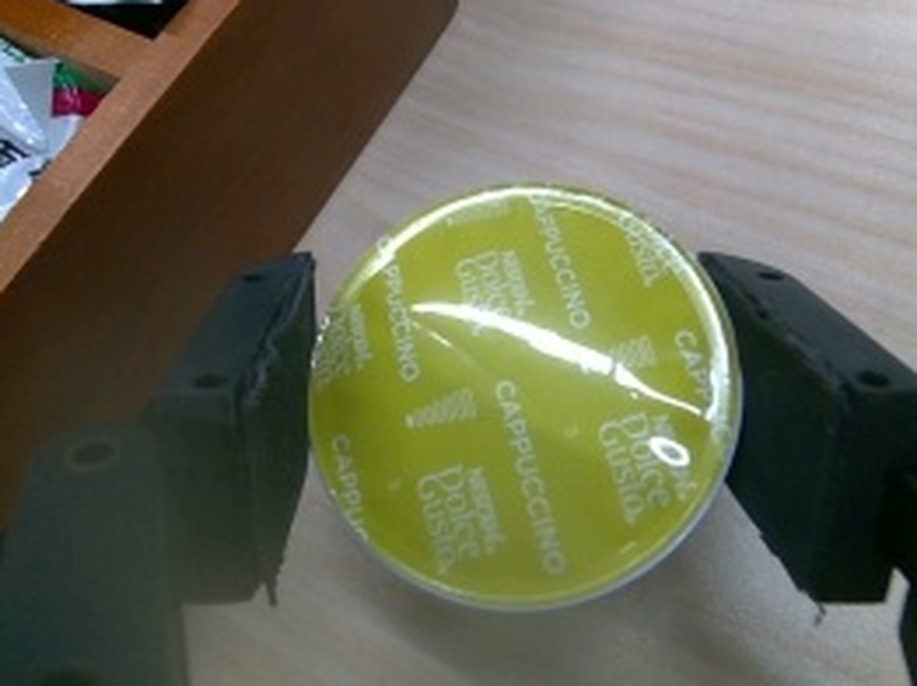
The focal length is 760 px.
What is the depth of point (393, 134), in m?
0.155
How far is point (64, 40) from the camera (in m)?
0.106
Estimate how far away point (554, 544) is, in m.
0.077
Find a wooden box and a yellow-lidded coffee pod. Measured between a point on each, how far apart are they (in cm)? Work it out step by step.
Wooden box: pixel (183, 190), depth ≈ 11.2 cm
Yellow-lidded coffee pod: pixel (526, 393), depth ≈ 8.2 cm
Gap across the image ≈ 5.3 cm
Depth gap = 11.2 - 8.2 = 3.0 cm
Distance = √(gap across the image² + depth gap²) = √(5.3² + 3.0²) = 6.1 cm
